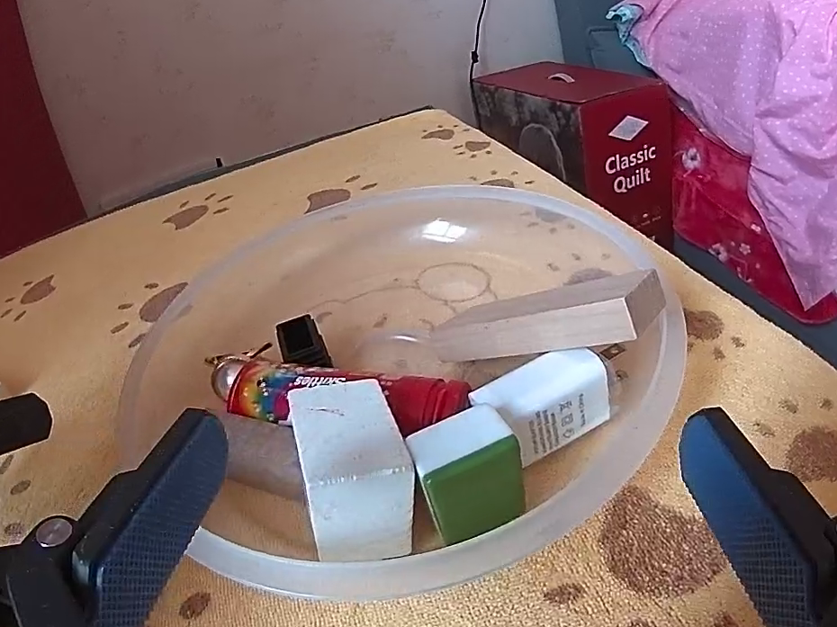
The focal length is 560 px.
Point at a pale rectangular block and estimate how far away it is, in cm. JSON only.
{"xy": [606, 310], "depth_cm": 16.9}
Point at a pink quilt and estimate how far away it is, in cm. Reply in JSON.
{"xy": [821, 42], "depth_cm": 81.5}
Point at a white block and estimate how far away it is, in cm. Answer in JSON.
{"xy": [355, 465], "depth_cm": 14.0}
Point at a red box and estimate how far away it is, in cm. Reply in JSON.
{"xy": [596, 128], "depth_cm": 118.7}
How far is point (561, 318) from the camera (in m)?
0.181
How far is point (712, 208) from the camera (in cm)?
122.0
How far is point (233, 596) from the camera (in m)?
0.147
